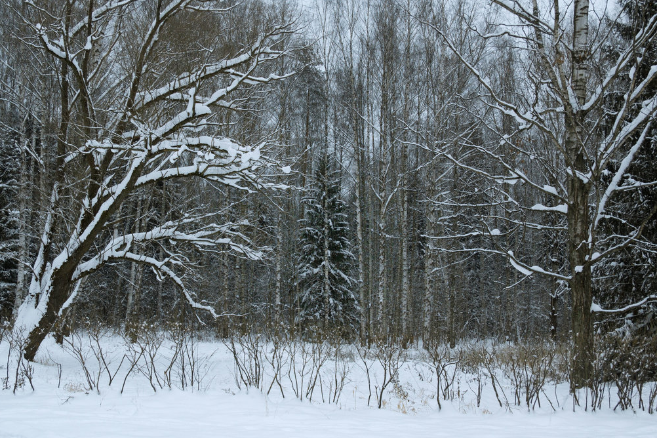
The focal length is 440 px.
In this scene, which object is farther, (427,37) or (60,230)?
(427,37)

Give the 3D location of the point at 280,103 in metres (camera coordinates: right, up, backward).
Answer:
(-1.78, 4.23, -16.19)

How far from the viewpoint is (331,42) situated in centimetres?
1596

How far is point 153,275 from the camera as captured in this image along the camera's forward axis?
2082 cm

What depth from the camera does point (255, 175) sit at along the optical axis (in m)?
7.57

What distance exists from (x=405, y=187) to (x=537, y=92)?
8609 mm

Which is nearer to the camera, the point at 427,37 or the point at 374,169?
the point at 427,37

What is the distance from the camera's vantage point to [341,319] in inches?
663

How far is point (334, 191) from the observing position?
58.1 ft

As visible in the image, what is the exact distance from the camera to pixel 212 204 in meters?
18.4

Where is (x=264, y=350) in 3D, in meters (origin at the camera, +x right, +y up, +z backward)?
(-1.33, -2.73, -9.14)

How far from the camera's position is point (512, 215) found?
16177mm

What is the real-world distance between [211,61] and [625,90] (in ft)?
27.3

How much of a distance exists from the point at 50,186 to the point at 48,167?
313cm

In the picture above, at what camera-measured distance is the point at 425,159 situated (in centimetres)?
1758

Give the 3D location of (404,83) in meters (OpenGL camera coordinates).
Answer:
(2.58, 4.61, -15.20)

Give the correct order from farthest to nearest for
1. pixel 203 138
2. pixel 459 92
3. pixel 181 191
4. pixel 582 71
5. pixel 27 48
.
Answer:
pixel 181 191 > pixel 459 92 > pixel 27 48 > pixel 203 138 > pixel 582 71

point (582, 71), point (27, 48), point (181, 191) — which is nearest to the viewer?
point (582, 71)

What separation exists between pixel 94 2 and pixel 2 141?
10.9 metres

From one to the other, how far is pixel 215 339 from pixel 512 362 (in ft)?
35.9

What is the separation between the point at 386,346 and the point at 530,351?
2.39 meters

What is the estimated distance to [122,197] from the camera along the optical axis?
7.68m

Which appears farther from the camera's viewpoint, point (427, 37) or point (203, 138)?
point (427, 37)
